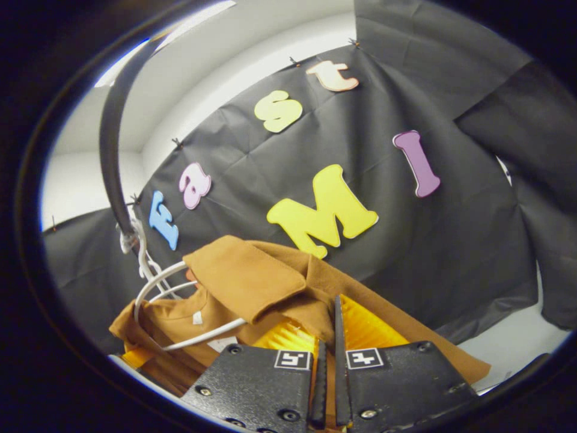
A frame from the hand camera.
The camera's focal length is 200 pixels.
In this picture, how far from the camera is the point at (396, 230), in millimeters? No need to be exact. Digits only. 635
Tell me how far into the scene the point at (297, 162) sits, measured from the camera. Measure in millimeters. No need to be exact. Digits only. 742
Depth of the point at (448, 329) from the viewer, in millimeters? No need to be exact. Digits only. 578
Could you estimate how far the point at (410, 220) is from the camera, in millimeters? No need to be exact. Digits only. 625
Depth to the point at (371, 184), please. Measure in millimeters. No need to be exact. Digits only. 666
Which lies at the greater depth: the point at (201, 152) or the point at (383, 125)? point at (201, 152)
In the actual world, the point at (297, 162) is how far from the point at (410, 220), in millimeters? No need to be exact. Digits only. 515
